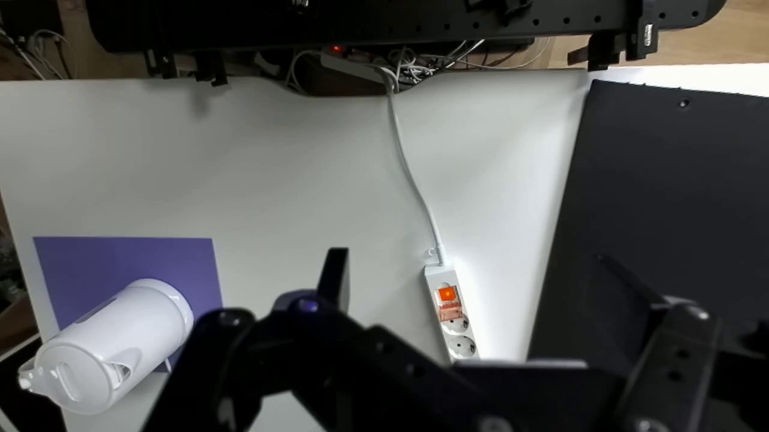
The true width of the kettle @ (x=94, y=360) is 12.5 cm.
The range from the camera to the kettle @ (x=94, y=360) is 57.3 cm.
